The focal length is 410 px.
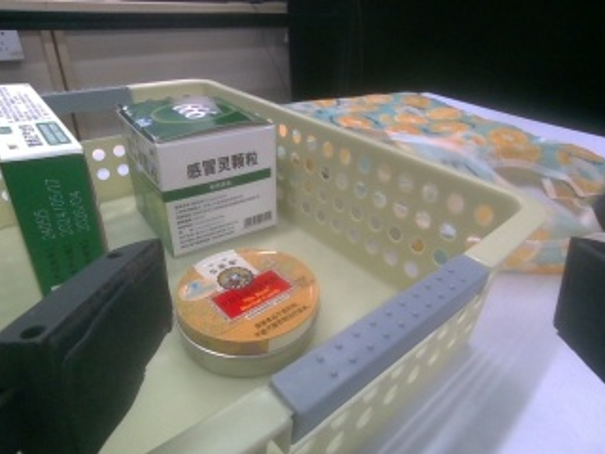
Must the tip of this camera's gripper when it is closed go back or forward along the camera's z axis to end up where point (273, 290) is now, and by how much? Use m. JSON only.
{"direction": "forward", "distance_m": 0.091}

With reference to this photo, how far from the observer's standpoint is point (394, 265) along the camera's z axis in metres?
0.237

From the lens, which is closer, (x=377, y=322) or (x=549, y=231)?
(x=377, y=322)

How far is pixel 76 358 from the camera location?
0.064m

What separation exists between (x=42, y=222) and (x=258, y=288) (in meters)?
0.096

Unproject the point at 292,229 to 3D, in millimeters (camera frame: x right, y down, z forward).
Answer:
(-7, 2, 297)

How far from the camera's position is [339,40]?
1.366 m

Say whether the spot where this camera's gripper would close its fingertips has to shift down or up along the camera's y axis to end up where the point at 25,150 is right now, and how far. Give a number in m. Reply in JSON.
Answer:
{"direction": "up", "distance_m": 0.037}

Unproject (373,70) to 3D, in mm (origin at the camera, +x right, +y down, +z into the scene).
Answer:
(218, -476, 1242)

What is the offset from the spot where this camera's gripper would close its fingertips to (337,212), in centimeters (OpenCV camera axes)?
(0.8, -1.7, 14.9)

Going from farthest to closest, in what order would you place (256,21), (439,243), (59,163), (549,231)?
(256,21), (549,231), (439,243), (59,163)

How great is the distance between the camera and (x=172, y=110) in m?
0.272

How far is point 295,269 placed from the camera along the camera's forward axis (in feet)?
0.714

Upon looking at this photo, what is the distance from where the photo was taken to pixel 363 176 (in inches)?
9.30

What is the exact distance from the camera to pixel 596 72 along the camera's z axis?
67.9cm

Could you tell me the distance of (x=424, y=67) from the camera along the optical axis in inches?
40.95

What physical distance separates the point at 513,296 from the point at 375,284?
86 millimetres

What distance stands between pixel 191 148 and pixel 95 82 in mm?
1401

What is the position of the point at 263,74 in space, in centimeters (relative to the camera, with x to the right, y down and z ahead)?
(-16.7, -66.7, 180.8)

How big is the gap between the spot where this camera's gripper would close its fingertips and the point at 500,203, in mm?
100

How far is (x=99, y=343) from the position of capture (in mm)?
70

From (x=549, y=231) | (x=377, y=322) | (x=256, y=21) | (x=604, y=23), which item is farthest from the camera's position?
(x=256, y=21)

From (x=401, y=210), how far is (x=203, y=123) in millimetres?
130

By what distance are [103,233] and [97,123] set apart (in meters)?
1.467

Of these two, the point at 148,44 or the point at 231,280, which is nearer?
the point at 231,280

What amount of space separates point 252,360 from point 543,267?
0.205 meters

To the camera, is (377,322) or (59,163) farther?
(59,163)
